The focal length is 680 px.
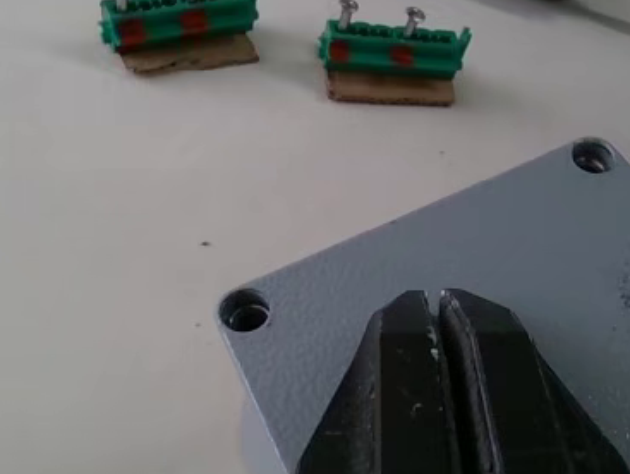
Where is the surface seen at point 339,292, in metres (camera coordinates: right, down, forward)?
(0.004, 0.009, 0.111)

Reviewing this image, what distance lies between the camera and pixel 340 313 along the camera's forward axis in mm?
109

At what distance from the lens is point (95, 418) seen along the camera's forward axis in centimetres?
15.0

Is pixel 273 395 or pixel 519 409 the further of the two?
pixel 273 395

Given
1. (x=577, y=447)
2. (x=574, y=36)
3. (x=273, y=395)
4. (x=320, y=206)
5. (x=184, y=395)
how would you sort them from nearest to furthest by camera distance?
(x=577, y=447) < (x=273, y=395) < (x=184, y=395) < (x=320, y=206) < (x=574, y=36)

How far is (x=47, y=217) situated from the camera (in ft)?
0.583

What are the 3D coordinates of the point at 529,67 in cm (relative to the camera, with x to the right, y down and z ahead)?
(8.0, -6.3, 24.9)

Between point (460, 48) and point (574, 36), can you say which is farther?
point (574, 36)

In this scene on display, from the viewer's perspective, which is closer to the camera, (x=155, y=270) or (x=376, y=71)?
(x=155, y=270)

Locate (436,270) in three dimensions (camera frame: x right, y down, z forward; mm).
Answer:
(21, 6, 113)

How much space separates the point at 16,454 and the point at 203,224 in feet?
0.236

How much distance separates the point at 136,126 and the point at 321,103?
2.29 inches

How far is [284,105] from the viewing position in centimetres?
21.7

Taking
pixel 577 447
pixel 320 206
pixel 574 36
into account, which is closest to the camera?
pixel 577 447

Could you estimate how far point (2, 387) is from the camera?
0.495 feet

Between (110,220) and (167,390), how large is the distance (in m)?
0.050

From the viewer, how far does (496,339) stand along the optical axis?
2.99 inches

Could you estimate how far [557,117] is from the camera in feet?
0.775

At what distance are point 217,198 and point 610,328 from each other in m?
0.116

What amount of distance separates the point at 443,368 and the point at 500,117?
173 millimetres

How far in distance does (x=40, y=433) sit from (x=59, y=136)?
0.278ft

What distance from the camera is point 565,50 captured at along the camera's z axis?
0.258m

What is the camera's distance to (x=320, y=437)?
68mm
